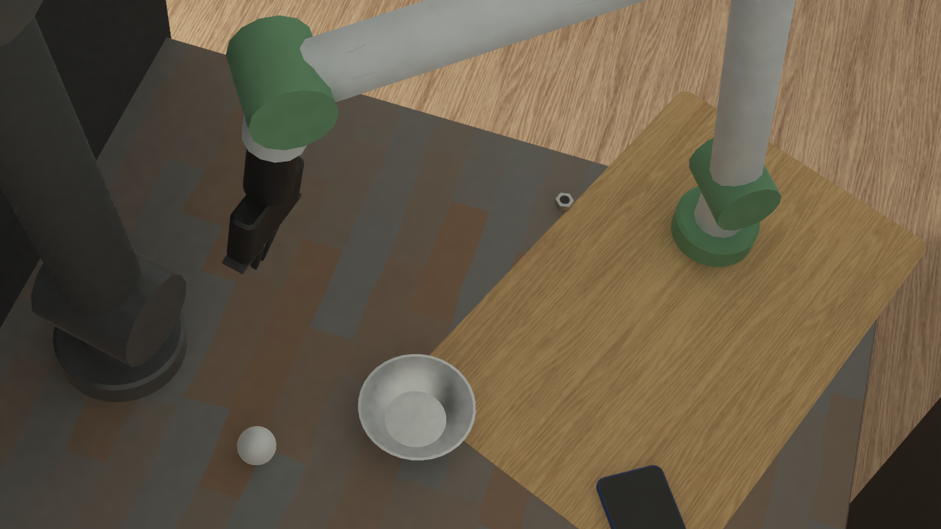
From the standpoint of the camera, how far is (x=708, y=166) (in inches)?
58.87

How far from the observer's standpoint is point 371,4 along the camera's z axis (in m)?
2.74

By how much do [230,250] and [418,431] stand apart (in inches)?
12.12

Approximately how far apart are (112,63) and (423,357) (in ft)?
1.63

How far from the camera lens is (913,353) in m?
2.41

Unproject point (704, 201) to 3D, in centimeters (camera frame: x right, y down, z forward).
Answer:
(26.6, -7.1, 153.0)

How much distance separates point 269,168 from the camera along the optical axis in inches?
46.57

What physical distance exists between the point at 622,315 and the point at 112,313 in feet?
1.86

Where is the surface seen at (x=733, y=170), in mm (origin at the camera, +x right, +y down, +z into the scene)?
(281, -101, 1443)

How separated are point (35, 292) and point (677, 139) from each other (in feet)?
2.59

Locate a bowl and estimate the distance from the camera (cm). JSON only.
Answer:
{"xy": [417, 407], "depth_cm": 144.0}

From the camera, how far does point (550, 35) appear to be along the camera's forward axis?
2740 millimetres

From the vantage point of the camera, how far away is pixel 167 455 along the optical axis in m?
1.39

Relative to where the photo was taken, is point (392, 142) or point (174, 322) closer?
point (174, 322)

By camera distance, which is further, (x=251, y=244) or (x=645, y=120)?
(x=645, y=120)

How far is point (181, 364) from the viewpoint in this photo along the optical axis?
1.44 m

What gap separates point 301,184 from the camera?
5.207 feet

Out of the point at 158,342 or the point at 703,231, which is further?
the point at 703,231
